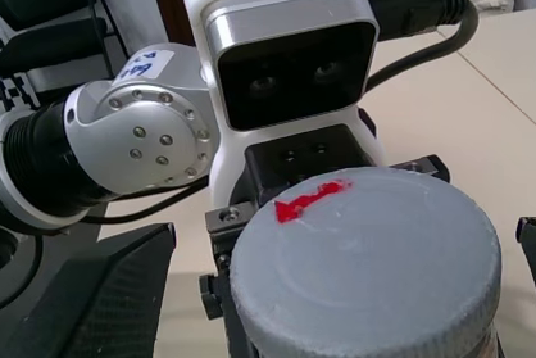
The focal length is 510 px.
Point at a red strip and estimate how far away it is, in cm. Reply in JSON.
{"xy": [289, 212], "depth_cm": 9.4}
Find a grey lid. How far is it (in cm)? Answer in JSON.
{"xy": [366, 289], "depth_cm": 7.7}
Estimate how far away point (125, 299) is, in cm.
7.5
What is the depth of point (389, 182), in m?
0.10
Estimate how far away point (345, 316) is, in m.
0.07
